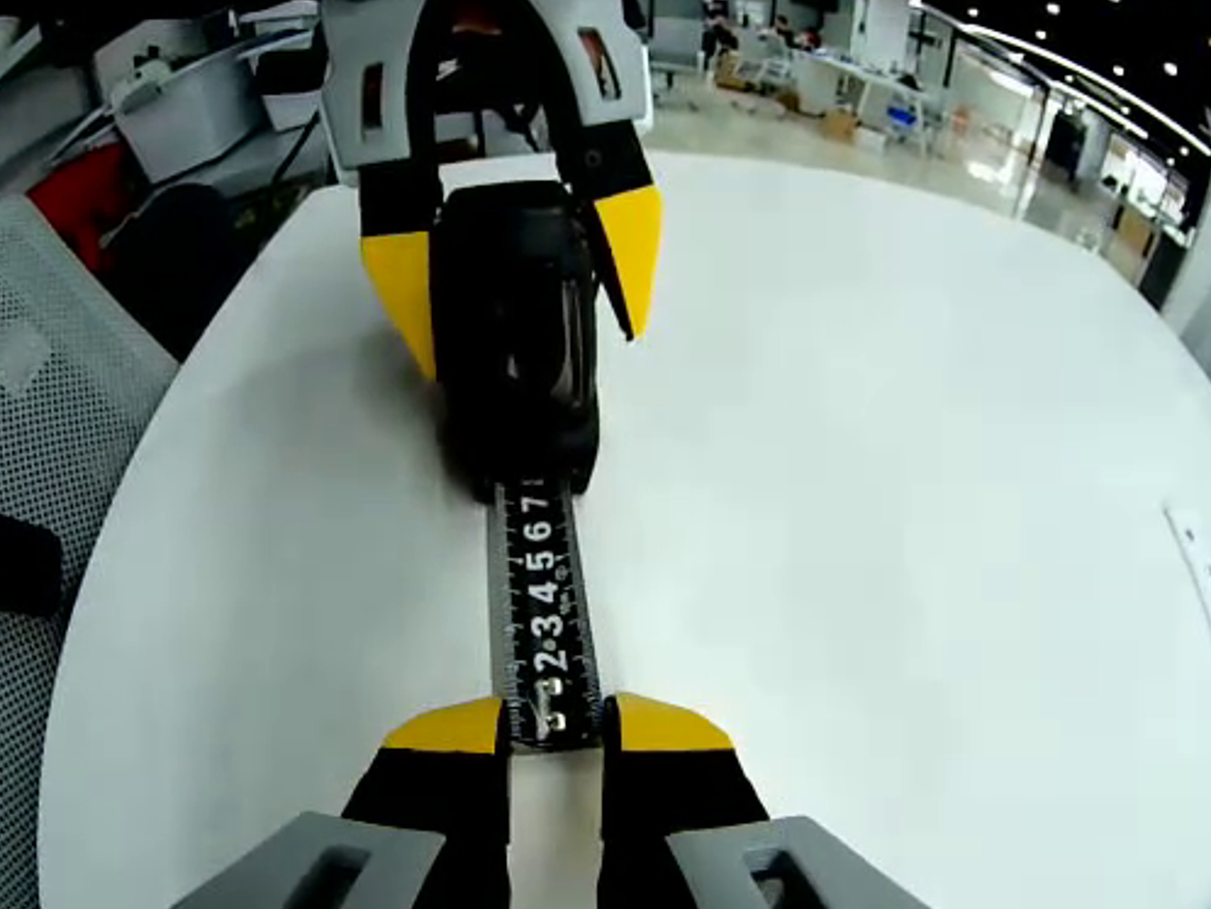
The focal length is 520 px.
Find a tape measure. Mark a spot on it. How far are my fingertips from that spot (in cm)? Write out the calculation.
Where the fingertips would meet: at (574, 682), depth ≈ 12.5 cm
Tape measure: at (549, 688), depth ≈ 11.7 cm
Ahead = object depth - fingertip depth = 11.7 - 12.5 = -0.8 cm
Right of the fingertips ≈ -0.6 cm
Down from the fingertips ≈ -0.2 cm
Distance = √(ahead² + right² + down²) = √((-0.8)² + (-0.6)² + (-0.2)²) = 1.0 cm
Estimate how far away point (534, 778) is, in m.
0.114
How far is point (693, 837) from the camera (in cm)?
5.4
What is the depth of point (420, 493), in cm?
17.6
